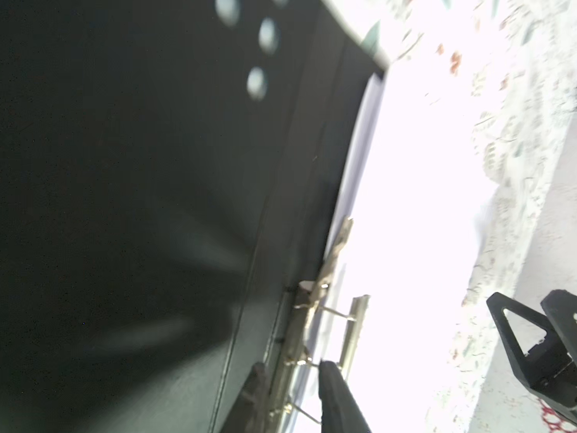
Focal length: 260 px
> How deep is the metal clip at (353, 327) relative to the fingertips, in the gripper's pointing direction in inches?
1.2 inches
> If you want to line up with the metal clip at (353, 327), is it a left or a right move?
(A) left
(B) right
(B)
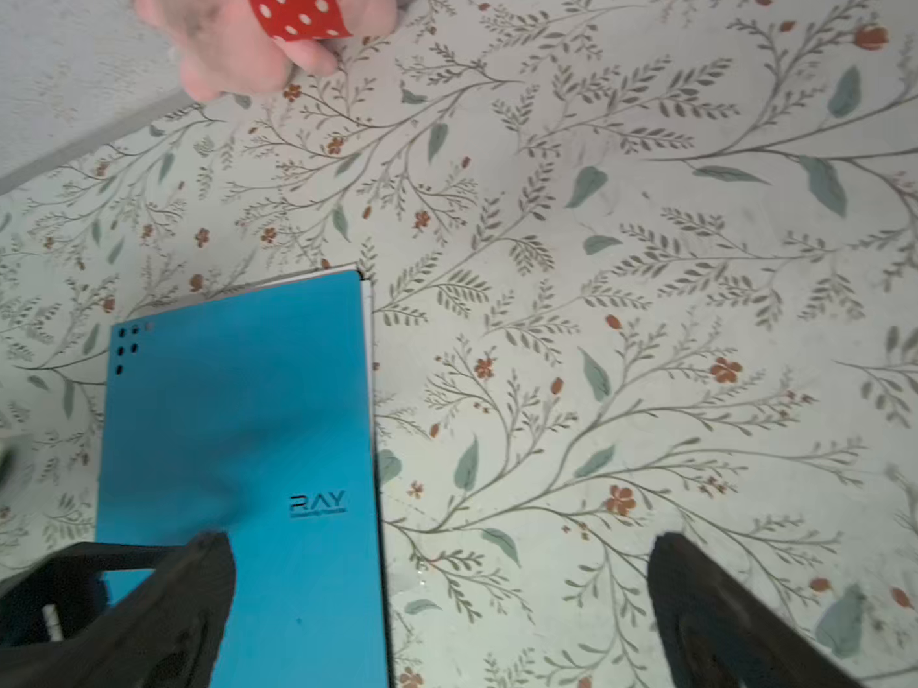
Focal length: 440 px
> How deep is the files at (370, 335) relative to the fingertips, in the gripper's pointing direction?
(A) 8.5 inches
(B) 4.4 inches
(A)
> If you want to line up with the files at (370, 335), is it a left or a right move?
(A) right
(B) left
(B)
